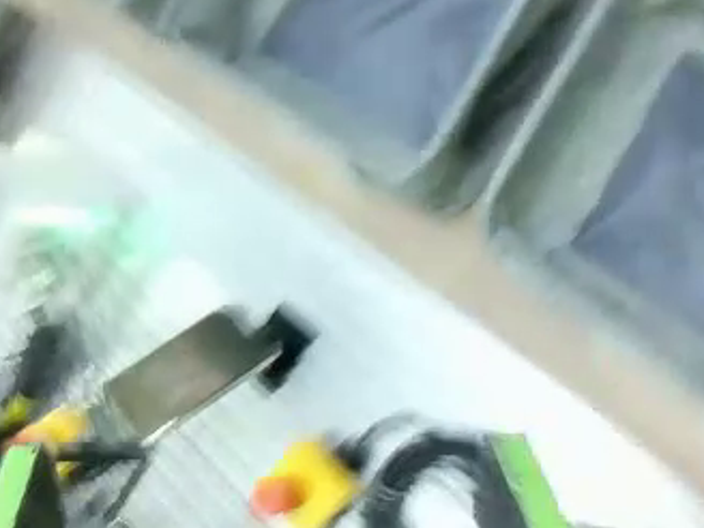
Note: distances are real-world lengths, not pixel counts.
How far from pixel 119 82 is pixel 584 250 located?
0.685m

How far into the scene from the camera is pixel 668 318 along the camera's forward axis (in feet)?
1.552

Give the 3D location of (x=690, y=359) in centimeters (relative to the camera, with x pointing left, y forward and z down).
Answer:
(-21.5, 46.0, 6.0)

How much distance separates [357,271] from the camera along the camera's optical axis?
0.769 m

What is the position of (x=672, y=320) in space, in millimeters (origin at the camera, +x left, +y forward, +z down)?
(-207, 472, 36)

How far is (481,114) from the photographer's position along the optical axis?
523 mm

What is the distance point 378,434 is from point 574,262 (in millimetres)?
296

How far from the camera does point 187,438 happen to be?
2.753ft

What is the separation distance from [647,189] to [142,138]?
25.37 inches

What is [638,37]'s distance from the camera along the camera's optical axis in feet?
1.599

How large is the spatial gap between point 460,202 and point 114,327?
0.521 m

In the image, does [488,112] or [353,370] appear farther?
[353,370]

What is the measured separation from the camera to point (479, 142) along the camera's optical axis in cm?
54.9

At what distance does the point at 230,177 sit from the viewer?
2.823 ft

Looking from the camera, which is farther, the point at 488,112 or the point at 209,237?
the point at 209,237

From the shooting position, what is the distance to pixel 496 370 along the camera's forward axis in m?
0.686

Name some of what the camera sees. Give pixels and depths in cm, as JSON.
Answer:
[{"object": "Can basket", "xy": [561, 119], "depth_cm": 49.2}]

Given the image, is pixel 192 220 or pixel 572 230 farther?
pixel 192 220
